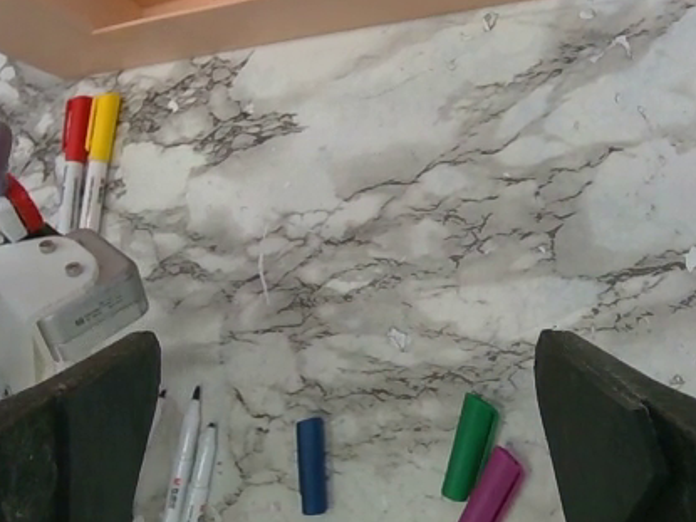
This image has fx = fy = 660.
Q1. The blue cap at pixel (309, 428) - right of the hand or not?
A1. nope

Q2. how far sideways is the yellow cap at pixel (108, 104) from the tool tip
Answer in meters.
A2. 0.146 m left, roughly.

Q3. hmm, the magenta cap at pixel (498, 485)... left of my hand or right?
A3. I'd say right.

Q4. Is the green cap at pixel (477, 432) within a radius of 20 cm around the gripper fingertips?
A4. yep

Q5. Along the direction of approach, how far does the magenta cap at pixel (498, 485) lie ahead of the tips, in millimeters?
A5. Around 13 mm forward.

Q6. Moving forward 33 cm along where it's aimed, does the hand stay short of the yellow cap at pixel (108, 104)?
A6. nope

